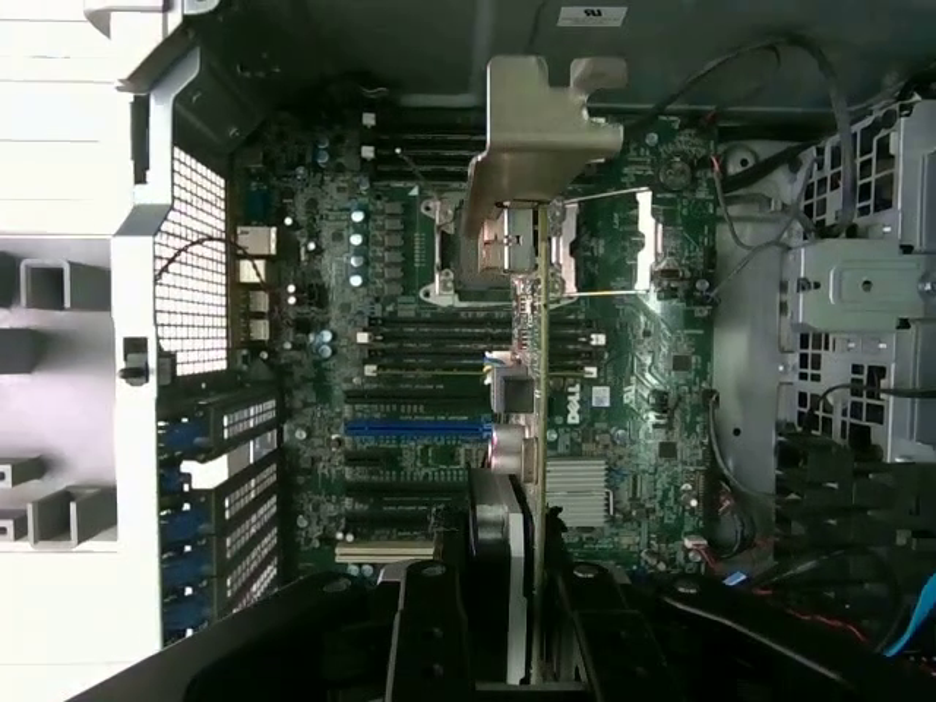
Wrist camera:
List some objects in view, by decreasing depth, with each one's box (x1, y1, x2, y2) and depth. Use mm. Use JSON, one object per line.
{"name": "grey plastic holder", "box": [26, 486, 117, 548], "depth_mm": 377}
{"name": "green computer motherboard", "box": [234, 118, 715, 575], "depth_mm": 374}
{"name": "grey plastic holder", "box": [19, 259, 111, 312], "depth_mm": 359}

